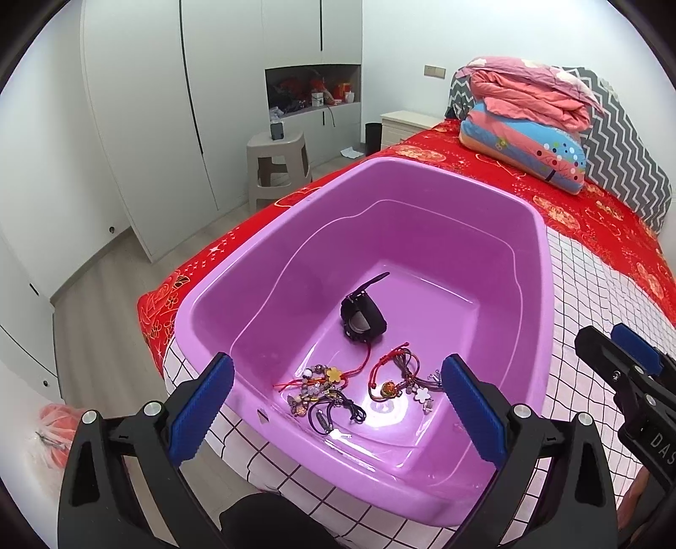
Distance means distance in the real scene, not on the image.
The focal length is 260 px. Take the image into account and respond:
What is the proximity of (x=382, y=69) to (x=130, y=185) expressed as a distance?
80.13 inches

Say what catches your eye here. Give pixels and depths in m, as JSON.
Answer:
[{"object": "purple tub", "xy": [423, 186], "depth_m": 0.338}, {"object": "black watch", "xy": [363, 317], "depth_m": 0.319}]

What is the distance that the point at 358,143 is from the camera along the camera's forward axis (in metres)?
2.22

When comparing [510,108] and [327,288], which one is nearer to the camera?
[327,288]

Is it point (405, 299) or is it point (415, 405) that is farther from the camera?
point (405, 299)

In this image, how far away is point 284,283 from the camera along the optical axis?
261mm

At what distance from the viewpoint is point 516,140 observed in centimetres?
76.1

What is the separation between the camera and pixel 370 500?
0.09 meters

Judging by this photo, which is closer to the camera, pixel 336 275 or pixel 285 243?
pixel 285 243

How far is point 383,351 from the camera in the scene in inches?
13.25

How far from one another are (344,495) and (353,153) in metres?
2.36

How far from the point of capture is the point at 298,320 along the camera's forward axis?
0.31m

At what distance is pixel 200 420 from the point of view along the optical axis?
7.1 cm

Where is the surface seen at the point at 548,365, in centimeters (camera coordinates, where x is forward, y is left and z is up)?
(12.2, -13.8, -5.5)

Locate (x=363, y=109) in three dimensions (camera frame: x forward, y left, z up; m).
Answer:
(1.981, -0.231, 1.578)

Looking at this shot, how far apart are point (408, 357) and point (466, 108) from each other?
1758 millimetres

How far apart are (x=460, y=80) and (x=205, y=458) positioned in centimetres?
238.6

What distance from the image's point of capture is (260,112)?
50.94 inches
